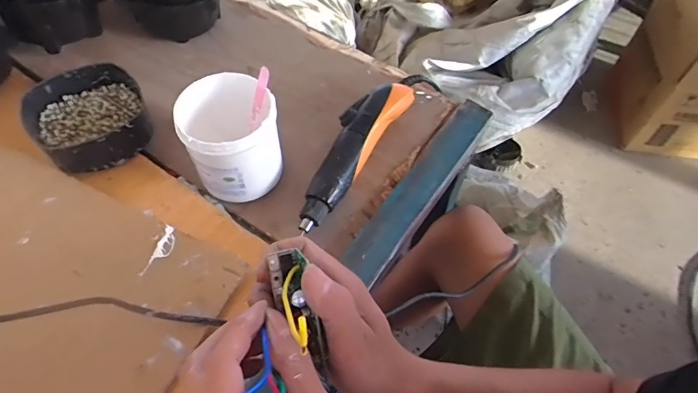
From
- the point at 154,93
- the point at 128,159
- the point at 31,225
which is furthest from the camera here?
the point at 154,93

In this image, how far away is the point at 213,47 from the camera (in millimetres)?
632

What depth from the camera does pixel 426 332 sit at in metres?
1.193

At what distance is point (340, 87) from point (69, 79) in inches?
12.75

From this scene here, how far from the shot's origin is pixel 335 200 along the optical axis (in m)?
0.472

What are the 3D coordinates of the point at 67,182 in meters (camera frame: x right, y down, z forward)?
(-0.299, -0.015, 0.472)

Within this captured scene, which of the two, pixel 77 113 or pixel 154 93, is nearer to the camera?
pixel 77 113

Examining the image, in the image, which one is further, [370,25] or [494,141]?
[370,25]

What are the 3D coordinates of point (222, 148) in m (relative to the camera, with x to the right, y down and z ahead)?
(-0.116, -0.045, 0.408)

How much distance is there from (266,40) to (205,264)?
354 millimetres

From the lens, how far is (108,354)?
38.2 cm

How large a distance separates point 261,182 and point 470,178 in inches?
30.89

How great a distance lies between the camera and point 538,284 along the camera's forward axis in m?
0.578

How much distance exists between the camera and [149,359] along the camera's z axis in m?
0.382

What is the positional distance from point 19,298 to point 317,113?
367 millimetres

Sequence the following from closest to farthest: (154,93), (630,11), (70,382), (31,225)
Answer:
1. (70,382)
2. (31,225)
3. (154,93)
4. (630,11)

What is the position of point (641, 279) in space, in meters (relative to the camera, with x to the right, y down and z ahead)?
(0.914, 0.260, 1.386)

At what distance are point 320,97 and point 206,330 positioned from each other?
0.326 meters

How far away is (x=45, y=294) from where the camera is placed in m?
0.406

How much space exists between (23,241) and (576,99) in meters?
2.075

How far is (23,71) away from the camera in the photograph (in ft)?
1.940

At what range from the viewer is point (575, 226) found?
1469mm

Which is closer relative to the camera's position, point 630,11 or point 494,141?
point 494,141
